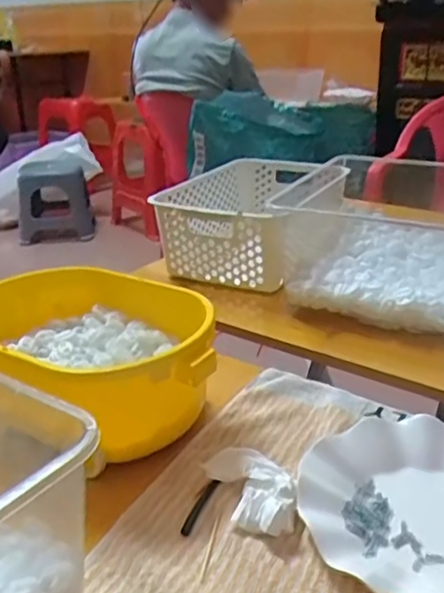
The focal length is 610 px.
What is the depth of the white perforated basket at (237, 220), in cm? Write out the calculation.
Edges: (169, 273), (320, 165)
True size ≈ 28.5 cm
Size in the image = √((320 − 169)² + (273 − 165)²) = 186 px
Distance from the camera = focal length × true size ÷ size in the image = 610 × 28.5 ÷ 186 = 93.5 cm
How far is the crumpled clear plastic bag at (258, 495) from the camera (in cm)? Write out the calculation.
Edges: (207, 477), (291, 477)
True size ≈ 6.3 cm
Size in the image = 291 − 207 = 84 px
Distance from the camera = focal length × true size ÷ size in the image = 610 × 6.3 ÷ 84 = 45.8 cm
